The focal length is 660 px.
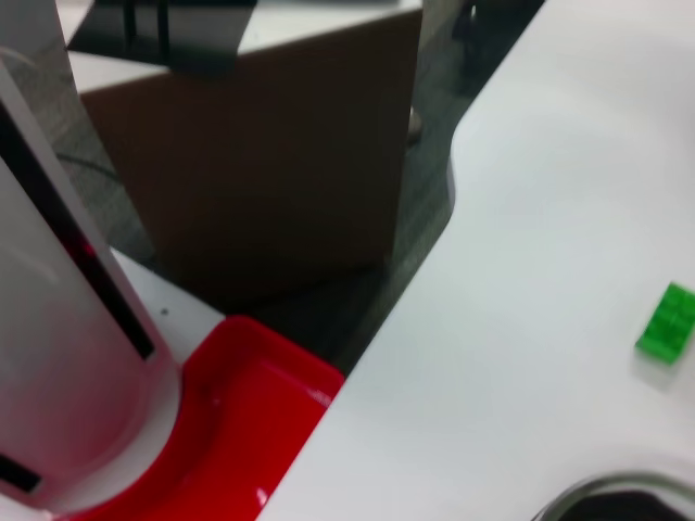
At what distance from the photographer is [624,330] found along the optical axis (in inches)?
11.06

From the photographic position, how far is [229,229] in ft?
2.899

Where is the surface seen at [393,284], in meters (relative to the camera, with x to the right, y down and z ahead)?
(0.069, 0.038, 1.146)

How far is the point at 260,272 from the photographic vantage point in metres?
0.997

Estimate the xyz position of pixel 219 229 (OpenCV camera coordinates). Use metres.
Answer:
(-0.179, -0.045, 0.877)

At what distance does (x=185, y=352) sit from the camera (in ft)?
2.683

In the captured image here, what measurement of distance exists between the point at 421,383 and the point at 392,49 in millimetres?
552

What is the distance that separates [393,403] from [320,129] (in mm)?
577

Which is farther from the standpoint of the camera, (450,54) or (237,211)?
(450,54)

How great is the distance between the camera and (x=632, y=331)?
281 millimetres

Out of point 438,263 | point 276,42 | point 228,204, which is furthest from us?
point 228,204

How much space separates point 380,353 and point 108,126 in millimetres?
509

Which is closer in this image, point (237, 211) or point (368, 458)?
point (368, 458)

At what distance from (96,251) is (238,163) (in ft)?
1.041

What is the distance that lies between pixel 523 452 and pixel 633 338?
2.79 inches

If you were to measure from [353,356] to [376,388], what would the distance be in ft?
2.669

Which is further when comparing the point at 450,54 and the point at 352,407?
the point at 450,54

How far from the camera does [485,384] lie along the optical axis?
0.883ft

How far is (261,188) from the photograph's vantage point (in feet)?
2.754

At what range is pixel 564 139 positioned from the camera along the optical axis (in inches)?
13.33

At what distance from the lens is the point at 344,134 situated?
32.23 inches

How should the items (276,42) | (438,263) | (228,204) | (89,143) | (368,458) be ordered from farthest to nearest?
(89,143), (228,204), (276,42), (438,263), (368,458)

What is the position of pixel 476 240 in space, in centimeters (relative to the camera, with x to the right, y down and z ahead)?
(5.7, -1.1, 30.6)
